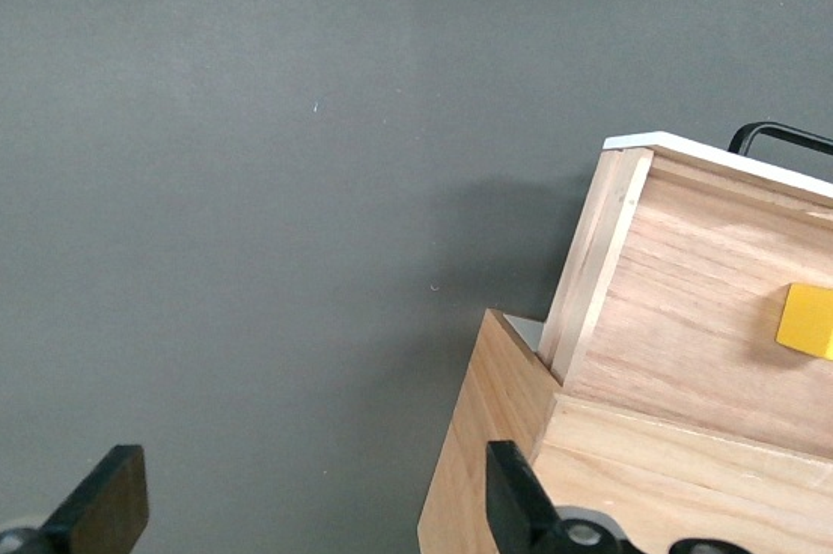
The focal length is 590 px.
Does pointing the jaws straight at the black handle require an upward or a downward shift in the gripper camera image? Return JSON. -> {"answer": "up"}
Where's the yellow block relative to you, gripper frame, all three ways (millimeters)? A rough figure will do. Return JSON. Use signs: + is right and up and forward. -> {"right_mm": 341, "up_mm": 1, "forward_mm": 260}
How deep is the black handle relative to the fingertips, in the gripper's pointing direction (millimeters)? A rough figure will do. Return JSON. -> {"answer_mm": 248}
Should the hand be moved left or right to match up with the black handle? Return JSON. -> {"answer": "right"}
